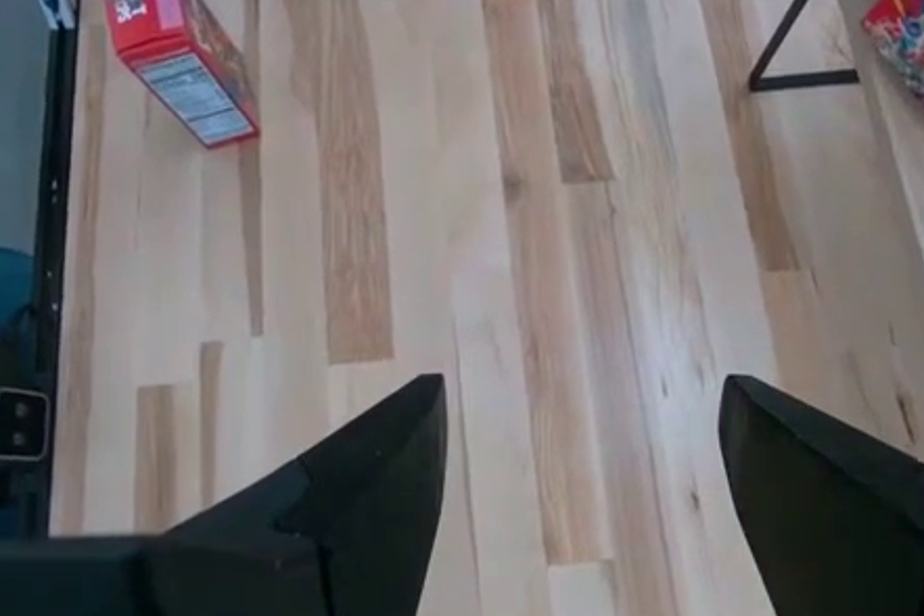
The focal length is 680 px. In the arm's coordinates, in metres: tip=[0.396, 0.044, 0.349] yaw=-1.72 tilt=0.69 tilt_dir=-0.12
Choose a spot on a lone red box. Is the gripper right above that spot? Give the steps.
Lone red box: pixel (176, 44)
Where the gripper would land: (548, 494)
Error right in the image ≈ -0.224 m
Error up in the image ≈ 0.250 m
Image right, in the arm's axes = (cos(yaw), sin(yaw)) = (cos(-1.72), sin(-1.72)) = (-0.149, -0.989)
Image up, in the arm's axes = (-sin(yaw), cos(yaw)) = (0.989, -0.149)
Move = error right × image right + error up × image up = -0.224 × (-0.149, -0.989) + 0.250 × (0.989, -0.149) = (0.281, 0.184) m
Target = tip + move = (0.396, 0.044) + (0.281, 0.184) = (0.677, 0.228) m
Length of the move = √(0.281² + 0.184²) = 0.336 m
Lined up (within 0.02 m)? 0.336 ≥ 0.02, so no
